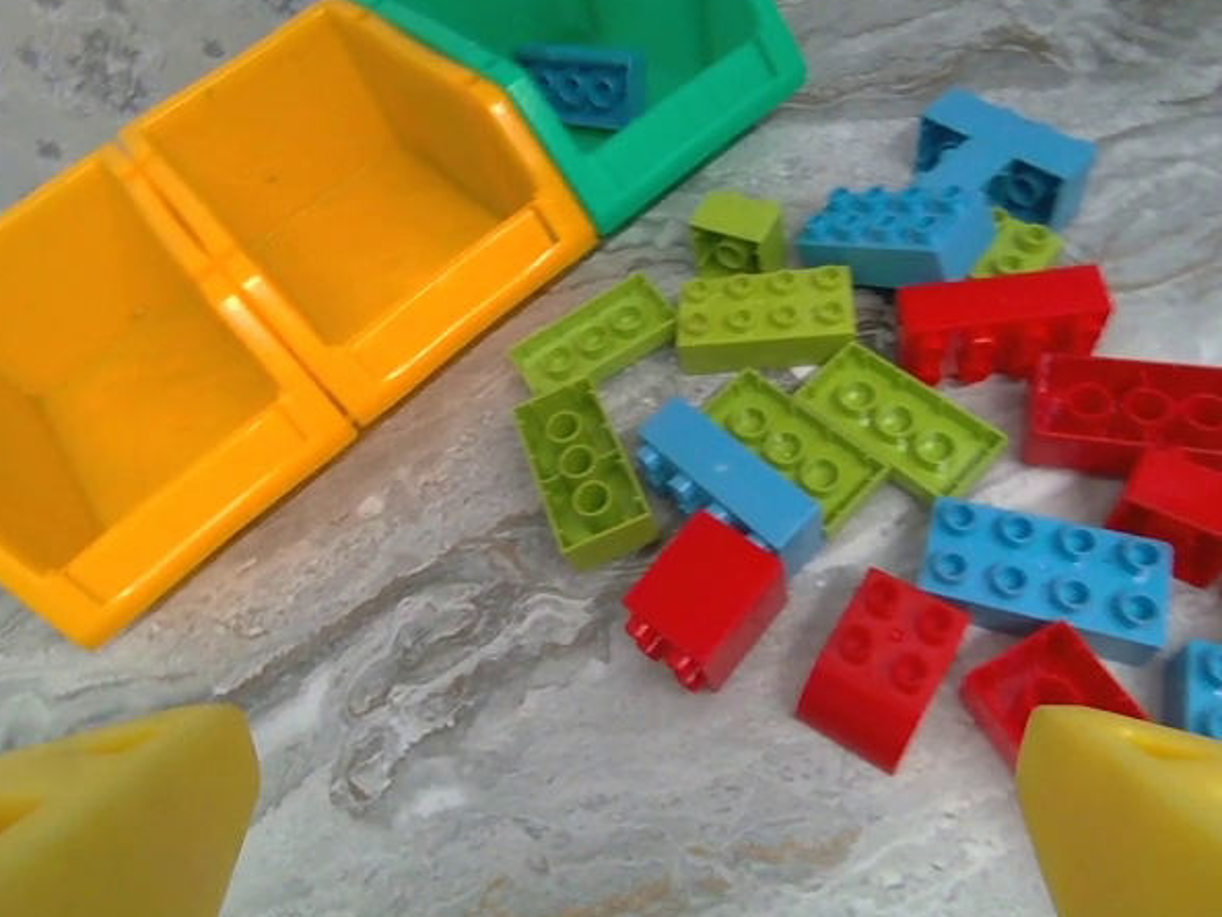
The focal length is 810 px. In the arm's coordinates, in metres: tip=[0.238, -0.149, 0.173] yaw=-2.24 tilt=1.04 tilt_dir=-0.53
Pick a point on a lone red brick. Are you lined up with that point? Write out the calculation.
Lone red brick: pixel (705, 598)
Where the gripper would land if it went straight down: (763, 880)
Offset right in the image ~ -0.007 m
Offset up in the image ~ 0.071 m
Image right, in the arm's axes = (cos(yaw), sin(yaw)) = (cos(-2.24), sin(-2.24)) = (-0.620, -0.784)
Image up, in the arm's axes = (-sin(yaw), cos(yaw)) = (0.784, -0.620)
Move = offset right * image right + offset up * image up = -0.007 * (-0.620, -0.784) + 0.071 * (0.784, -0.620) = (0.060, -0.039) m
New position = tip + move = (0.238, -0.149) + (0.060, -0.039) = (0.298, -0.188) m
Distance to move = sqrt(0.060**2 + (-0.039)**2) = 0.072 m
Lined up (within 0.02 m)? 0.072 >= 0.02, so no
